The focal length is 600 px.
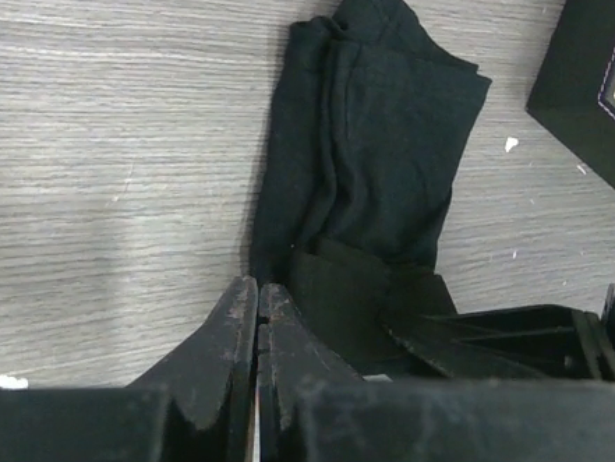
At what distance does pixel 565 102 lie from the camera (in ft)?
1.084

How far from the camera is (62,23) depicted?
216 millimetres

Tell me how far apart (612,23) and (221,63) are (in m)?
0.216

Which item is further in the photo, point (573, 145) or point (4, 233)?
point (573, 145)

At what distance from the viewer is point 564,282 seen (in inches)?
14.92

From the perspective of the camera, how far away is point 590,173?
38.6 cm

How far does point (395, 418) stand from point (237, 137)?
231mm

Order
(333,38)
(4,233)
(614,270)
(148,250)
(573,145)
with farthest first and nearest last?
(614,270), (573,145), (333,38), (148,250), (4,233)

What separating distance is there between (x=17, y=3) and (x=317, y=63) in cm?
12.5

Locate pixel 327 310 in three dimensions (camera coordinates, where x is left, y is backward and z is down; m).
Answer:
(-0.007, -0.249, 0.032)

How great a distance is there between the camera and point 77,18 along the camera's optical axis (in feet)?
0.716

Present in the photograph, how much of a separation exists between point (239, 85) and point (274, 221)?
60 millimetres

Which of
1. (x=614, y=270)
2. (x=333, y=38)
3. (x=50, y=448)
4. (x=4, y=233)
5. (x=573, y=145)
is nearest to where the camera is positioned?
(x=50, y=448)

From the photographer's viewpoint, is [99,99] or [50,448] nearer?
[50,448]

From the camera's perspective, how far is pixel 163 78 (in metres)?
0.238

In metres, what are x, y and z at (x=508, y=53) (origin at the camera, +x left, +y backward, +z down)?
(-0.111, -0.341, -0.099)

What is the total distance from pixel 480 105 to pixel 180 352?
26.1cm

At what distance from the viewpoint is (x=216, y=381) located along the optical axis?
83mm

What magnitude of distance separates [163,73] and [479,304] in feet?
0.692

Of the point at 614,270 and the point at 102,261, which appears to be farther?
the point at 614,270

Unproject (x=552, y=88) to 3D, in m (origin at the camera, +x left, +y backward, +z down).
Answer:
(-0.135, -0.342, -0.079)

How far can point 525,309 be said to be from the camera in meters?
0.257

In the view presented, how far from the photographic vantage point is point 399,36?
0.288 metres
